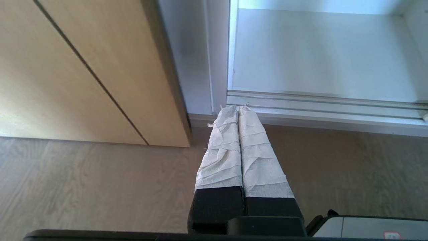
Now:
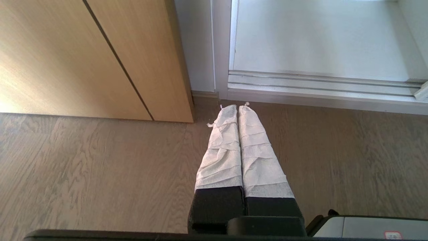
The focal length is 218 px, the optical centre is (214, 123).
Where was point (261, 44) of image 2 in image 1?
[262, 62]
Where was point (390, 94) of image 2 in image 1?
[397, 117]
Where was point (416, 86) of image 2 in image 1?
[425, 108]
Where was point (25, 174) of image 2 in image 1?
[11, 205]
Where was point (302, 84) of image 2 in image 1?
[305, 106]
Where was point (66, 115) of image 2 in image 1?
[56, 138]
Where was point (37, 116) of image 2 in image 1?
[27, 140]
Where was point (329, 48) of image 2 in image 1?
[333, 66]
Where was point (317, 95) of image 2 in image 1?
[320, 118]
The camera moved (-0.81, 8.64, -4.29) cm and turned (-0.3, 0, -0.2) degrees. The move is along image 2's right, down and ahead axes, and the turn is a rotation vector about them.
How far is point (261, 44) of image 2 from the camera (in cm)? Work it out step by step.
Same point in image 1: (262, 62)
Lens distortion: small
Without the rotation = (262, 62) rotated by (0.3, 0, 0.2) degrees = (262, 61)
Parallax in y = 61 - 44 = 17 px
Pixels from centre = 61 - 123 = -62 px
Depth = (focal length * move down - pixels from centre * move ahead) / parallax = (218 * 8.64 - (-62) * (-4.29)) / 17 = (1883.52 - 265.98) / 17 = 1617.54 / 17 = 95.1 cm
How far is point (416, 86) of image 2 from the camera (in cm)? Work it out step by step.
Same point in image 1: (425, 108)
Lens distortion: small
Without the rotation = (425, 108) rotated by (0.3, 0, 0.2) degrees = (425, 108)
Parallax in y = 108 - 86 = 22 px
Pixels from centre = 108 - 123 = -15 px
Depth = (focal length * move down - pixels from centre * move ahead) / parallax = (218 * 8.64 - (-15) * (-4.29)) / 22 = (1883.52 - 64.35) / 22 = 1819.17 / 22 = 82.7 cm
